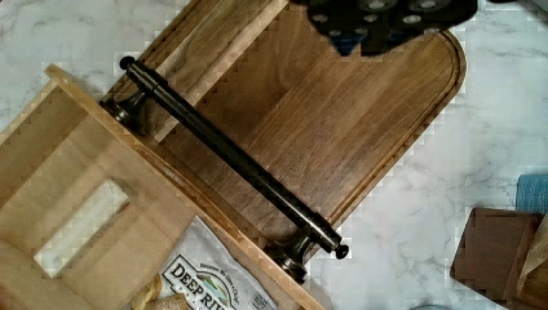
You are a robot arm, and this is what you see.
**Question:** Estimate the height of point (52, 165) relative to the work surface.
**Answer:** 33 mm

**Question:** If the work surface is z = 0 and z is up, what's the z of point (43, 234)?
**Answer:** 36 mm

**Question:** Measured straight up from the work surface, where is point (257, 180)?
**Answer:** 86 mm

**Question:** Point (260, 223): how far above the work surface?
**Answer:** 19 mm

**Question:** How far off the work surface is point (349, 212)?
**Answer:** 22 mm

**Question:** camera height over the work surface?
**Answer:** 483 mm

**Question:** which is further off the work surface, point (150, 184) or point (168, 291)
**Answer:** point (168, 291)

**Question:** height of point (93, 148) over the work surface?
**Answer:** 31 mm

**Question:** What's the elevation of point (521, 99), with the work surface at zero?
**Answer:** 0 mm

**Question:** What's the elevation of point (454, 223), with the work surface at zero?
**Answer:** 0 mm

